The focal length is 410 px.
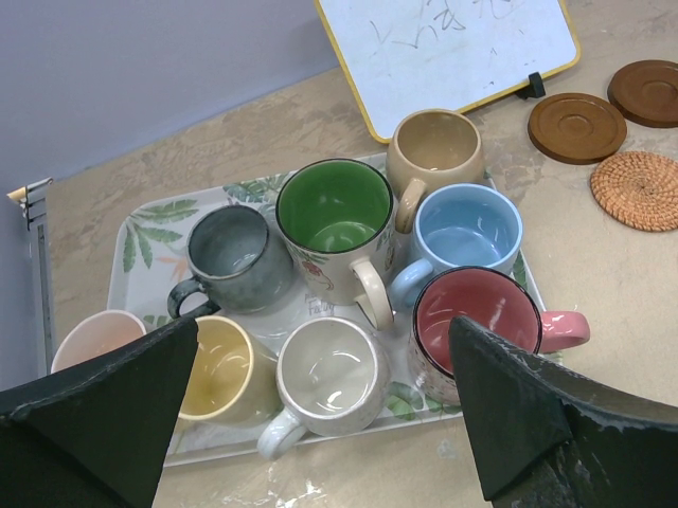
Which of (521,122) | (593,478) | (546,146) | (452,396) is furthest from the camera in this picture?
(521,122)

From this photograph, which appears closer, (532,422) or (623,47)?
(532,422)

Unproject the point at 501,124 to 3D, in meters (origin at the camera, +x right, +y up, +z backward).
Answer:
(0.201, 0.170, -0.524)

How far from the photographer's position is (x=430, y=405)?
0.373 m

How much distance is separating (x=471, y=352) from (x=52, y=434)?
4.12 inches

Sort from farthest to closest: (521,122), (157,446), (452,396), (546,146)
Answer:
(521,122) → (546,146) → (452,396) → (157,446)

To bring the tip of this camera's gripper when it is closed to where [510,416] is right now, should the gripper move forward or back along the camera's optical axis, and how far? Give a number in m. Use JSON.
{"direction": "back", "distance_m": 0.052}

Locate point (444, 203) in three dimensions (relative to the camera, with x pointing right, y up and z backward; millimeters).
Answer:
(96, 52, -396)

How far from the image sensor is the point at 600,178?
18.19 inches

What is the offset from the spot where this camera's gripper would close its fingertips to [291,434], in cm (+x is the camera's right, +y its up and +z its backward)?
(-3.1, -10.9, -16.2)

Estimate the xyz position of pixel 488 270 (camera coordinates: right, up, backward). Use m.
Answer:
(0.106, -0.009, -0.301)

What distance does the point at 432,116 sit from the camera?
42.8 centimetres

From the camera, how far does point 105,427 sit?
91 millimetres

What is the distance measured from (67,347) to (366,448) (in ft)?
0.904

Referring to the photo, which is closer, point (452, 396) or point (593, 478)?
point (593, 478)

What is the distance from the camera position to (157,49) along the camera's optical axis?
521mm

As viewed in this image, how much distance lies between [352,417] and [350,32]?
429 mm

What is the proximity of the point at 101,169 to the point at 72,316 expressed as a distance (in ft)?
0.738

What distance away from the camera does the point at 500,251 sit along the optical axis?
41.1 cm

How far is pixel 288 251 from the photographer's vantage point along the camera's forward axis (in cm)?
40.5

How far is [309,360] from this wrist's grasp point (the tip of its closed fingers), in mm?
239

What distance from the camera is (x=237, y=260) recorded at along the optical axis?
45.0 cm

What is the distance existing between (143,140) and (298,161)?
9.74 inches

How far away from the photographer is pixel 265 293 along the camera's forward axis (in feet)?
1.299

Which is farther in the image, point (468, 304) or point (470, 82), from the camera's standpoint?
point (470, 82)

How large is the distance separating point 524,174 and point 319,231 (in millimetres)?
253

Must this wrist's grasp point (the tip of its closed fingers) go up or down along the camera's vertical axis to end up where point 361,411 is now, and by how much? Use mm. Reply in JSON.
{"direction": "down", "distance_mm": 90}
